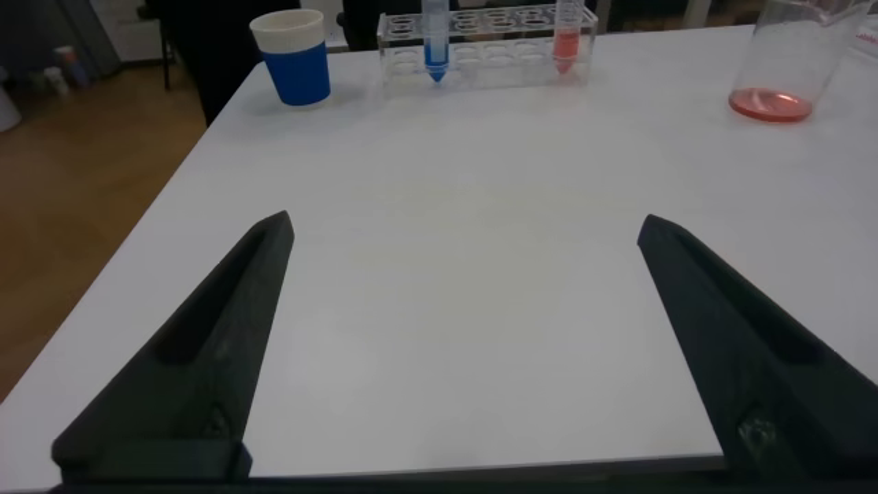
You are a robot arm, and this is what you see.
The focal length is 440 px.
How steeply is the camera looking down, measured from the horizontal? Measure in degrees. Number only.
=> 43
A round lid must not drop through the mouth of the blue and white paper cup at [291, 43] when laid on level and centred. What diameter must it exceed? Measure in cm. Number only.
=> 6.3
